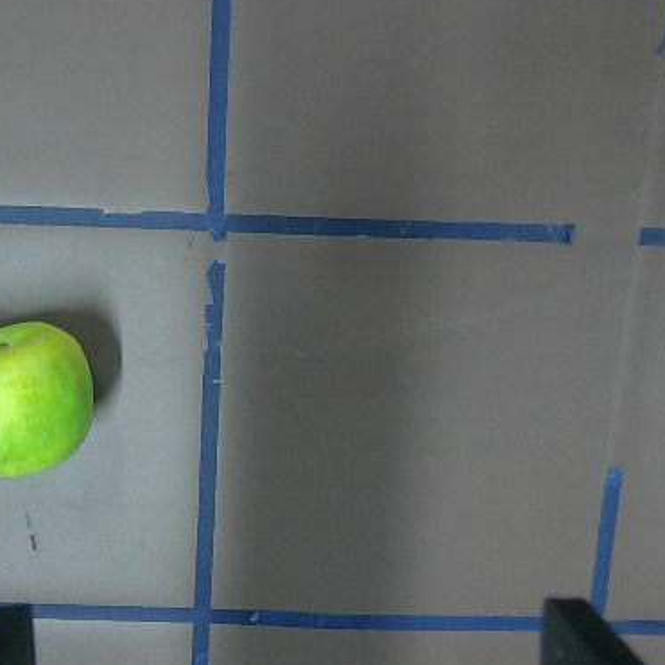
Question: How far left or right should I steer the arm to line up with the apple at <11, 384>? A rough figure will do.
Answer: 11 cm left to line up with the apple at <11, 384>.

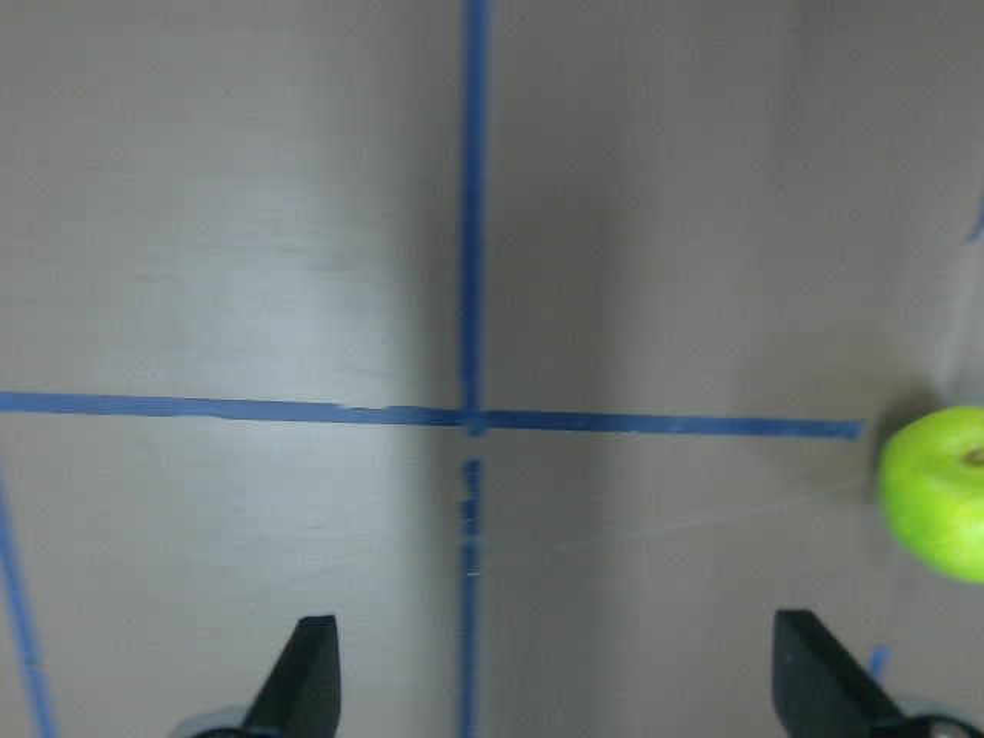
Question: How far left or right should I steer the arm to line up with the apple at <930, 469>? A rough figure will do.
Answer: 18 cm right to line up with the apple at <930, 469>.

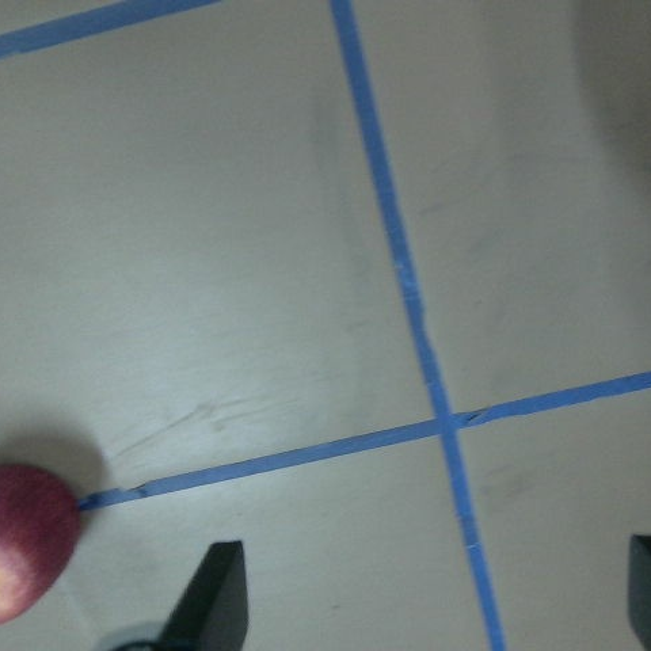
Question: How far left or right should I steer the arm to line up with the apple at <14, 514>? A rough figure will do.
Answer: 20 cm left to line up with the apple at <14, 514>.

